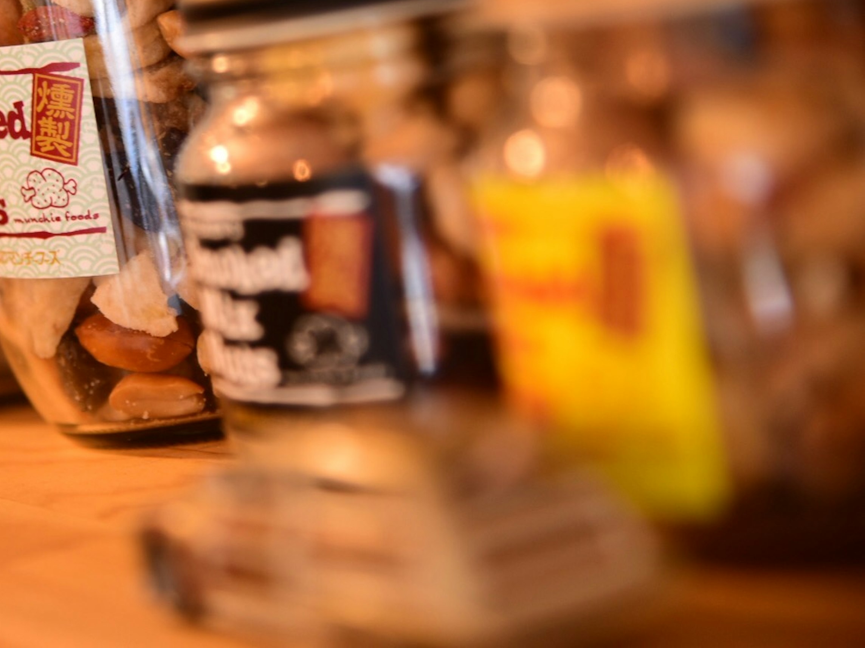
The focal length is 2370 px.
### Depth reading at pixel (x=268, y=190)?
[A] 0.080 m
[B] 0.374 m
[C] 0.173 m
[D] 0.037 m
[B]

### Guess how far the yellow label located at (x=608, y=332) is from the lens.
[A] 0.115 m
[B] 0.198 m
[C] 0.341 m
[C]

### How far back from the lens is pixel (x=709, y=471)?
[A] 0.174 m
[B] 0.336 m
[B]

### Please tell me the depth of pixel (x=407, y=223) as seen from the camera.
[A] 0.176 m
[B] 0.371 m
[B]

### Determine the distance from pixel (x=268, y=190) to the yellow label located at (x=608, y=332).
[A] 0.061 m
[B] 0.037 m
[A]

### distance from pixel (x=337, y=178) to pixel (x=407, y=223)?
0.013 m.

